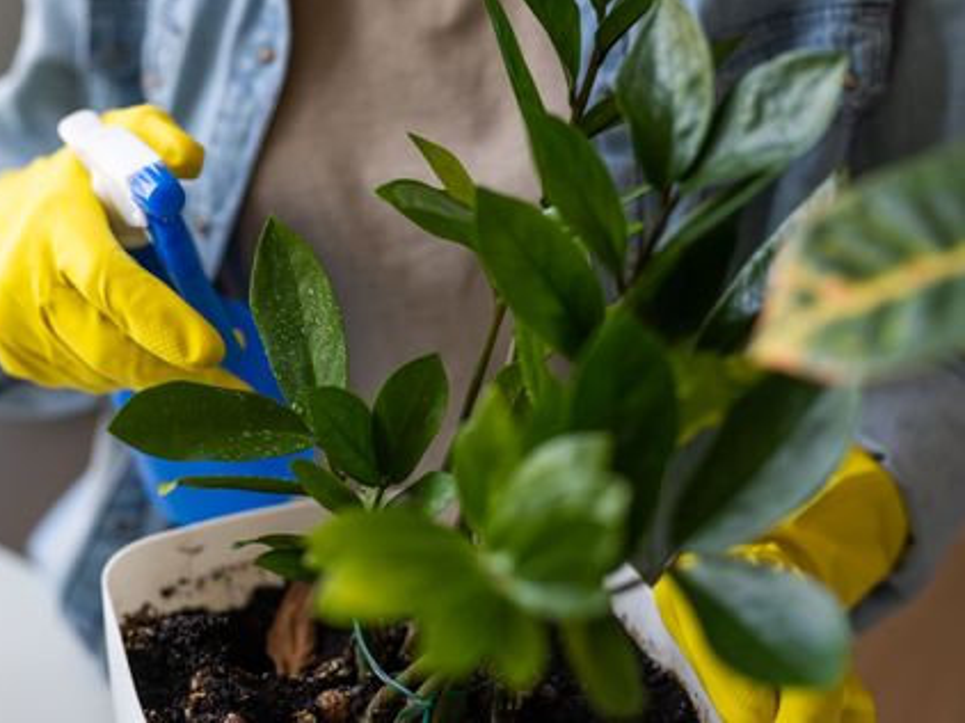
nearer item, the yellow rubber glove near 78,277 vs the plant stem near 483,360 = The plant stem
